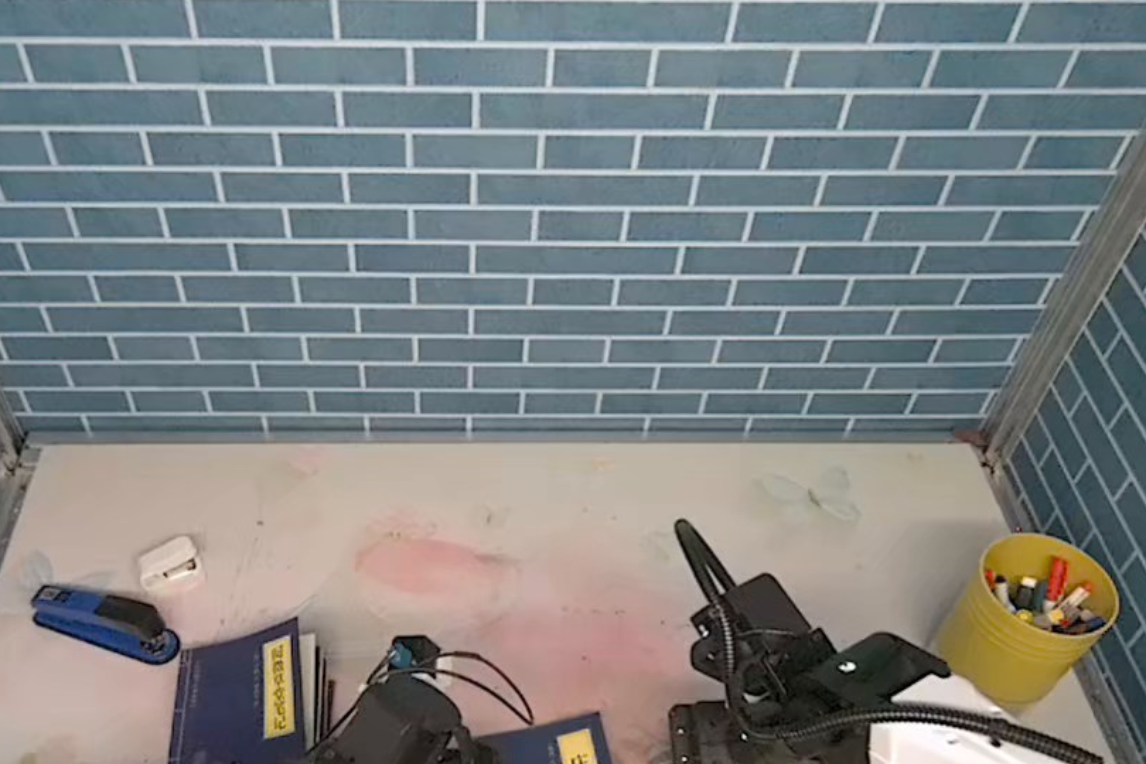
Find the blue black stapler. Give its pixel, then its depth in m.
(130, 626), 1.020 m
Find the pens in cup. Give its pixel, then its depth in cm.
(1049, 603), 95.9 cm
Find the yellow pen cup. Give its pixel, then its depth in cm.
(988, 648), 91.6 cm
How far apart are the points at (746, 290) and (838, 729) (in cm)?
63.5
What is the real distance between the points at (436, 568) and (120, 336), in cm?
43.7
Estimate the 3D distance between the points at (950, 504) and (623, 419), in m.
0.39
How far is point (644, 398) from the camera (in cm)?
123.2
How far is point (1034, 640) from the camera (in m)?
0.90
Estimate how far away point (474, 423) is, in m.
1.27
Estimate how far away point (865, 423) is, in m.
1.26
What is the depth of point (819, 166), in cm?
100.2
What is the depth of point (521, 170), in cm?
100.1
